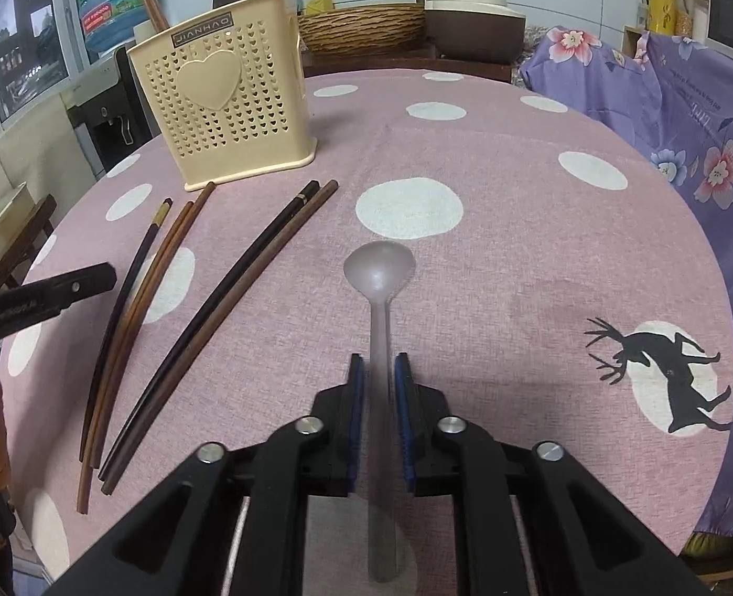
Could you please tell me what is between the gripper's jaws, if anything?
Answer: The handle of a grey spoon.
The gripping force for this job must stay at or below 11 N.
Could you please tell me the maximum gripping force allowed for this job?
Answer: 11 N.
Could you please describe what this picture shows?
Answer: A black gripper is positioned over a spoon on a round table with a pink, white-spotted cloth, with several chopsticks and a cream perforated holder nearby.
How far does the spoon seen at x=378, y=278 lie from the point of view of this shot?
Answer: Relative to the camera, the spoon seen at x=378, y=278 sits at a depth of 166 millimetres.
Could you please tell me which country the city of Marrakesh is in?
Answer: Marrakesh is in Morocco.
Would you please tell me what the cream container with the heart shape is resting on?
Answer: The pink spotted tablecloth.
